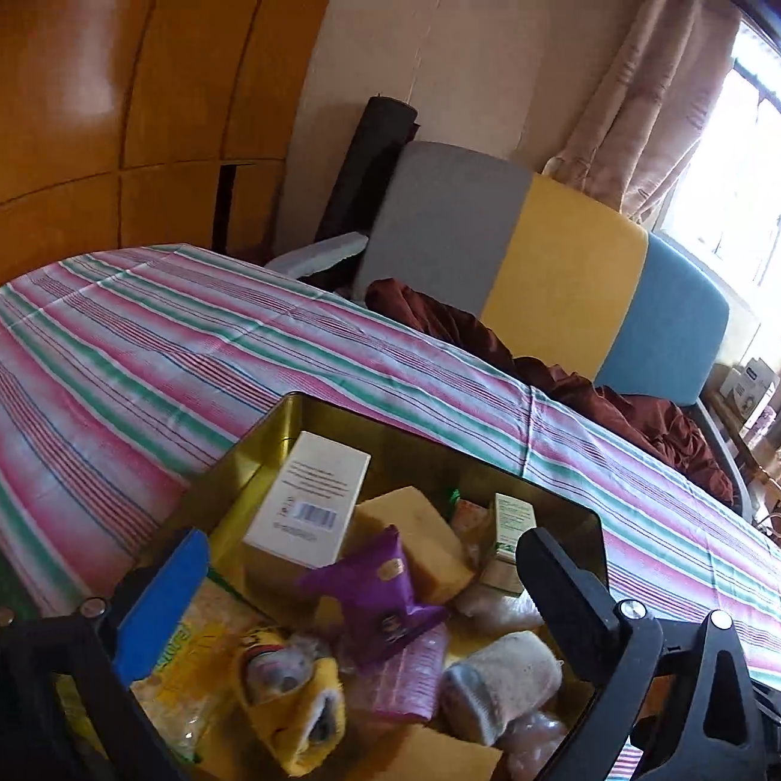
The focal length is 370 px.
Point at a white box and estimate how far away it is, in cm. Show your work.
Pixel: (310, 499)
Edge pixels: (264, 499), (346, 530)
Apparent size = sqrt((346 - 264)**2 + (530 - 499)**2) = 88 px
Physical size ~ 4.9 cm
Depth = focal length * physical size / apparent size = 370 * 4.9 / 88 = 20.6 cm
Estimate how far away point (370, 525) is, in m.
0.212
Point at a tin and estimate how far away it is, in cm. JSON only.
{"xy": [298, 415], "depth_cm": 29.0}
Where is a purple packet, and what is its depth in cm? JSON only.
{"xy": [382, 595], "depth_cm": 16.3}
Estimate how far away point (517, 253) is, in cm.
84.5
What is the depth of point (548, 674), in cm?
15.4
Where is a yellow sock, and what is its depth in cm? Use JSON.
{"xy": [289, 698], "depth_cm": 11.9}
